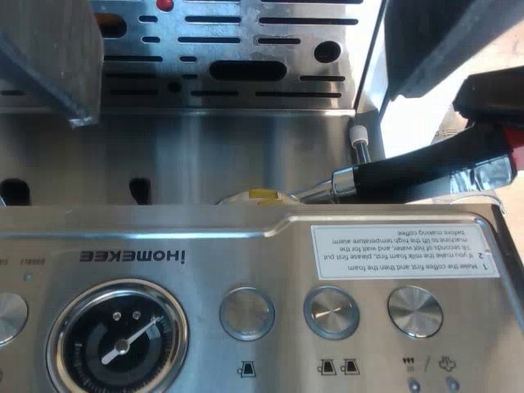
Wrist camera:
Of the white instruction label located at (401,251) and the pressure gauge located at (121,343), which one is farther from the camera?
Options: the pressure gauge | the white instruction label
the white instruction label
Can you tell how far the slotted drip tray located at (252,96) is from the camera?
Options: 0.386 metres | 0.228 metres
0.386 metres
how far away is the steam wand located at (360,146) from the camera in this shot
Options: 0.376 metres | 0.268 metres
0.376 metres
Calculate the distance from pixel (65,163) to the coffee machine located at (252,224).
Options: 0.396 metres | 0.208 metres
0.208 metres
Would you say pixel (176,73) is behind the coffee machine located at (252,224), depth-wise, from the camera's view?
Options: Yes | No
Yes
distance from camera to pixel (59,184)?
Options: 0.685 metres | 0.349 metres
0.349 metres
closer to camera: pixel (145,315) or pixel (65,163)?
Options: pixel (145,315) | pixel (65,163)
pixel (145,315)
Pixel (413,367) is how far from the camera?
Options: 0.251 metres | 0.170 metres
0.170 metres
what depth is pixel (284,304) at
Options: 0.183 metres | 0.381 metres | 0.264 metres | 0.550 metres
0.183 metres
